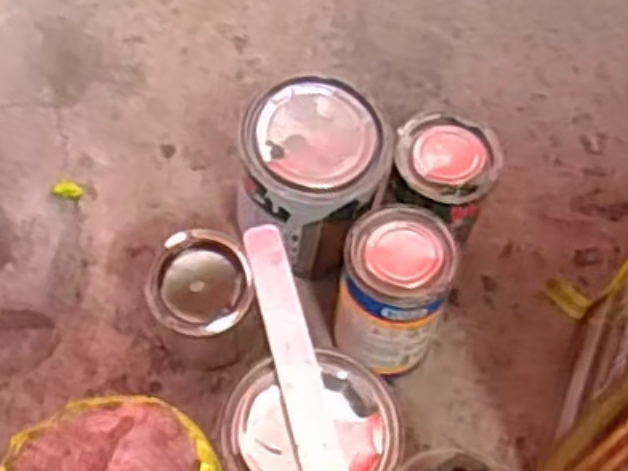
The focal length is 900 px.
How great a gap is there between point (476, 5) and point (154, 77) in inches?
11.91

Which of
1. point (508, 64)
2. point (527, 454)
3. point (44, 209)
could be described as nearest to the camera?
point (527, 454)

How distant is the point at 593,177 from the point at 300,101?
28.2 centimetres

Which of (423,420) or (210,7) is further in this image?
(210,7)

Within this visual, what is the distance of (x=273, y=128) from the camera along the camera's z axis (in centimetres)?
61.2

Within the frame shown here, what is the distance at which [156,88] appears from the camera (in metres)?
0.777

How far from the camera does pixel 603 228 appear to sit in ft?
2.411

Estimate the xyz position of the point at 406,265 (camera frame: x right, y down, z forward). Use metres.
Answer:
(0.059, 0.019, 0.578)

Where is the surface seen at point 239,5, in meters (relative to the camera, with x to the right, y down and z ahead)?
(-0.068, -0.210, 0.817)

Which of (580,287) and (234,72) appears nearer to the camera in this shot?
(580,287)

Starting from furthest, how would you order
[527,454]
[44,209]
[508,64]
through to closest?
[508,64], [44,209], [527,454]

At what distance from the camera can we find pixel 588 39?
819mm

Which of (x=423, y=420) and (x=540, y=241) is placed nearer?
(x=423, y=420)

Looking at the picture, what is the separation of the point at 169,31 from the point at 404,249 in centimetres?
34.6

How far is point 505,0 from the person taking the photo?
835 millimetres

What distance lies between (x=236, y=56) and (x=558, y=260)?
1.062ft

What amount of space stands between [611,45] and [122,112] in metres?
0.440

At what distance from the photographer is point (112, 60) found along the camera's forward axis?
788 millimetres

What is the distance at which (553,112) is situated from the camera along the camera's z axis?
30.95 inches

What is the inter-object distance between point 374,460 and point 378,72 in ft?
1.299

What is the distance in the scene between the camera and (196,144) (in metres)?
0.752

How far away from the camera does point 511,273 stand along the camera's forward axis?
71.3 cm

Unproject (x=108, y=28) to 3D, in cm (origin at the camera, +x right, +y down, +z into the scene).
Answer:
(-18.6, -18.7, 80.1)
